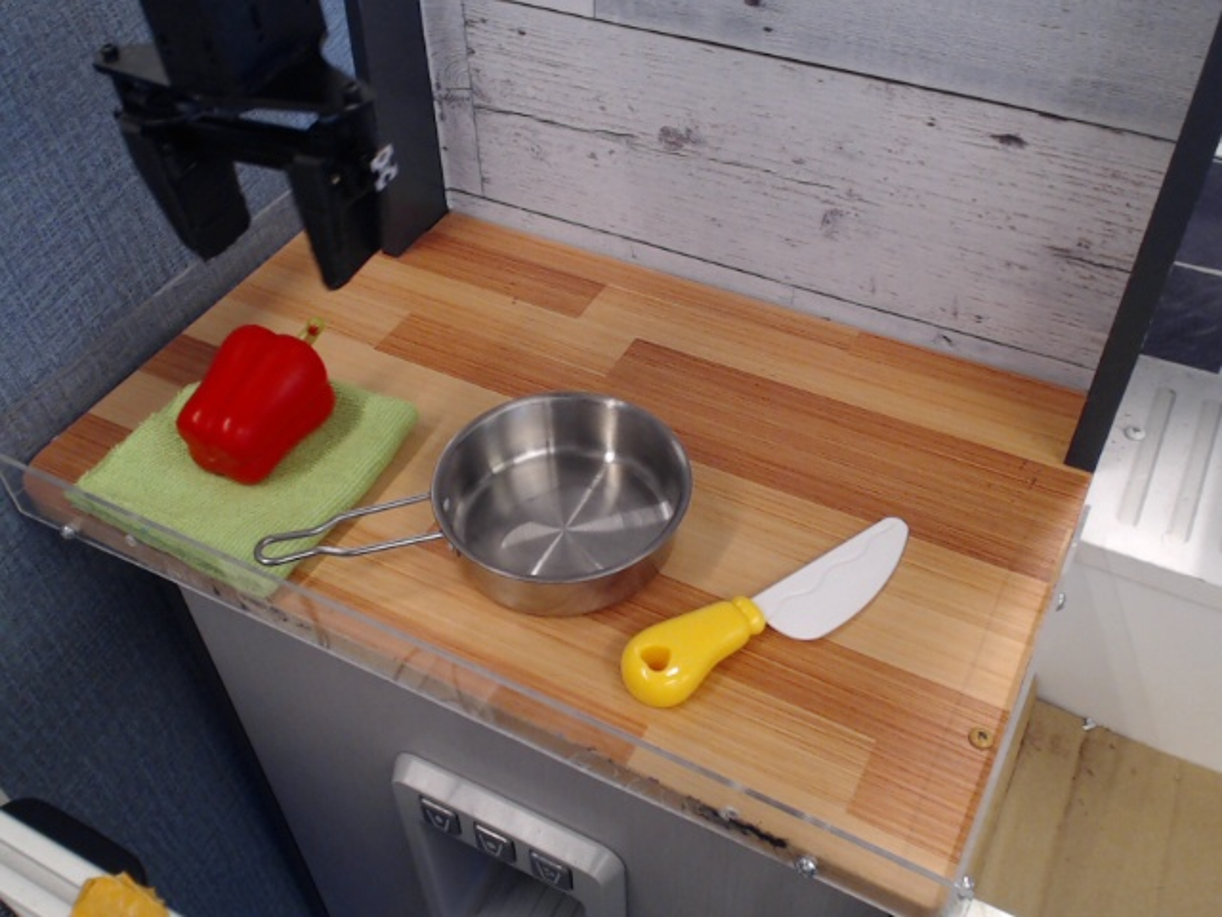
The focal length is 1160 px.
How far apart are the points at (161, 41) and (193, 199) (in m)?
0.061
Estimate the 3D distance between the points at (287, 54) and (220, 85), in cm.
2.5
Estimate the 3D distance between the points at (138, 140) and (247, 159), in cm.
3.5
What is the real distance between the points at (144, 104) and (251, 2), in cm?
5.9
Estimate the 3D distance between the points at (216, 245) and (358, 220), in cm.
5.9
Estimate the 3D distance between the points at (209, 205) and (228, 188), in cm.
1.1
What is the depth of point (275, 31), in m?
0.344
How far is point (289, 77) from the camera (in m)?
0.344
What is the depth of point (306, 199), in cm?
35.0
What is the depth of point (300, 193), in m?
0.350
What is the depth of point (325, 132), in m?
0.341
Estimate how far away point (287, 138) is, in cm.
35.5
